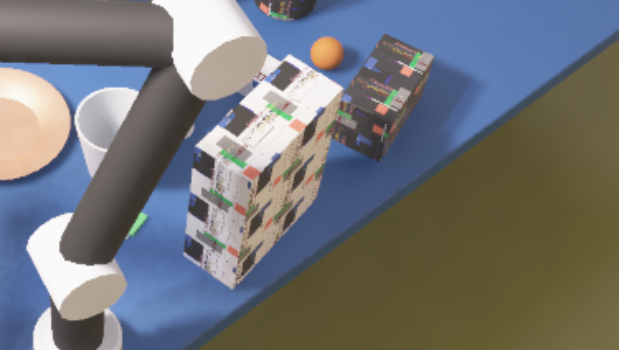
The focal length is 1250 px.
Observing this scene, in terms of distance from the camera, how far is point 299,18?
61.23 inches

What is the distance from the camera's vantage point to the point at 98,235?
1060mm

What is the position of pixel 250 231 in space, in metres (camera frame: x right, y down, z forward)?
(-0.059, 0.057, 1.249)

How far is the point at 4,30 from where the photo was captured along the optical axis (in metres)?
0.945

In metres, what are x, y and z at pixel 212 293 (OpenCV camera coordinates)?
(-0.102, 0.124, 1.310)

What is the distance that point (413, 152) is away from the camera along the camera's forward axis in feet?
4.795

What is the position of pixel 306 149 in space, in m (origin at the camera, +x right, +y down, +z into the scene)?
(-0.003, -0.026, 1.257)

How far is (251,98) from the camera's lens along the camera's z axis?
1.225m

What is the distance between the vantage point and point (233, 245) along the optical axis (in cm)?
125.6

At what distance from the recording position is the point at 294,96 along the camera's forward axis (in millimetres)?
1234

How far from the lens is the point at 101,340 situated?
1211mm

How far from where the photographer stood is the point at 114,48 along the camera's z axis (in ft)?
3.094
